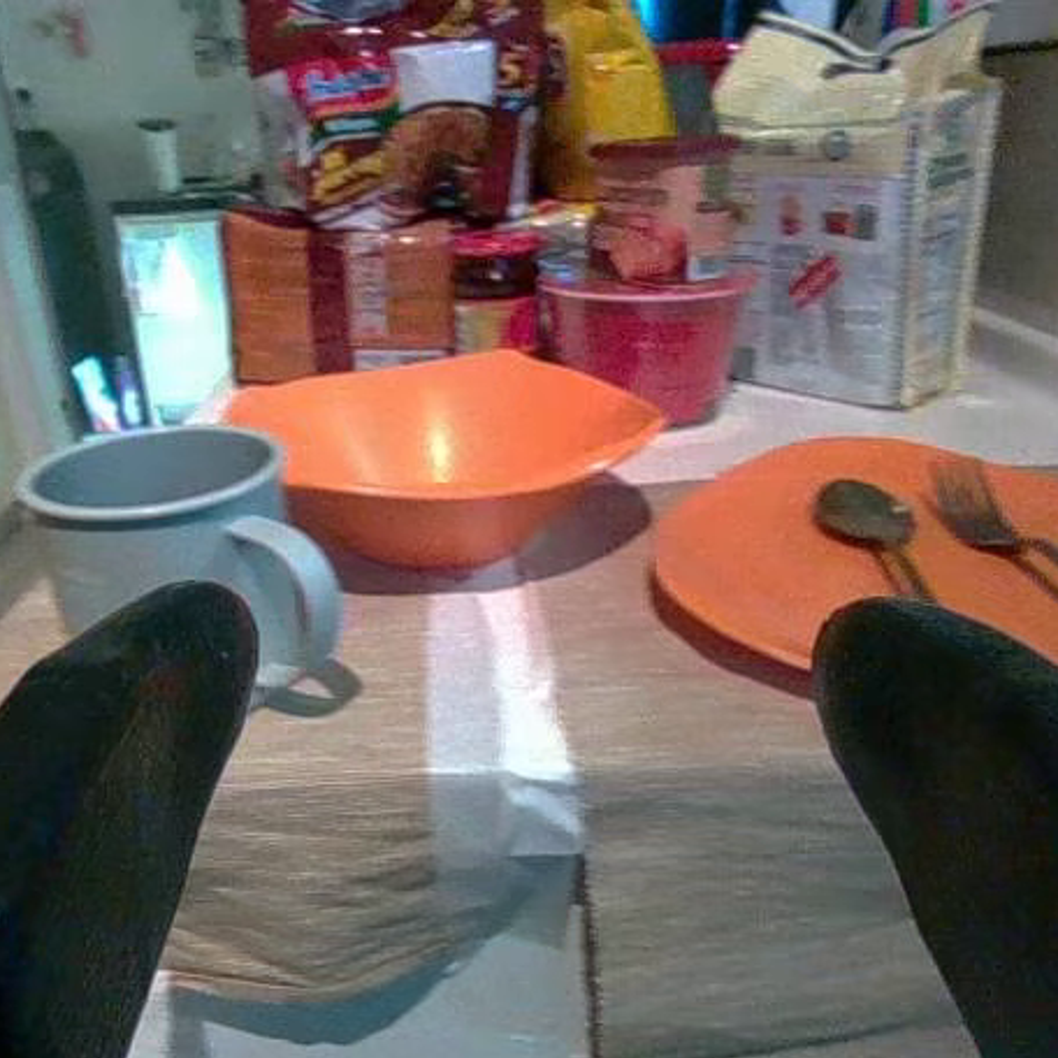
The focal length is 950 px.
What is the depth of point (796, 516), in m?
0.421
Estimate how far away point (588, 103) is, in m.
0.604
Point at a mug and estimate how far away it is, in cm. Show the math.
Pixel: (168, 530)
Edge pixels: (61, 609), (289, 524)
Size in the image = sqrt((289 - 61)^2 + (609 - 524)^2) = 243 px
Physical size ≈ 7.7 cm
Distance from the camera = focal length * physical size / size in the image = 950 * 7.7 / 243 = 30.1 cm
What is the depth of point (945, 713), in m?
0.081
